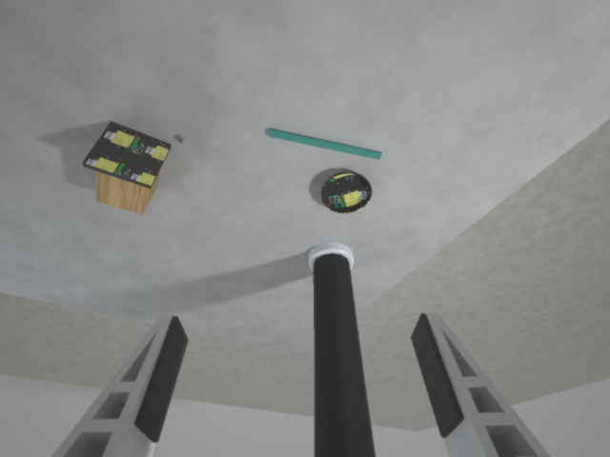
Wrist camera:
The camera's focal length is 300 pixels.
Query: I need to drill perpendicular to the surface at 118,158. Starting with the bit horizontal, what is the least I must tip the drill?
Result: 13 deg
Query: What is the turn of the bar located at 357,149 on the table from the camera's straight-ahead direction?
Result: 77 deg
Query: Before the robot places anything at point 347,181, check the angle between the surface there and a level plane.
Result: 0 deg
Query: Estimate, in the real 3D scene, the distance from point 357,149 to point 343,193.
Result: 8.2 cm
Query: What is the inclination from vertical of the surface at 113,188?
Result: 90 deg
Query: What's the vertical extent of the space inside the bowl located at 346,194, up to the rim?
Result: 1.6 cm
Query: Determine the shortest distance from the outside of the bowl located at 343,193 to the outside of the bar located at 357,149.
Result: 2.5 cm
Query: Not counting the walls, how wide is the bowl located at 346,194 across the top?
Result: 7.8 cm
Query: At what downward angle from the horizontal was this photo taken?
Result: 44 deg
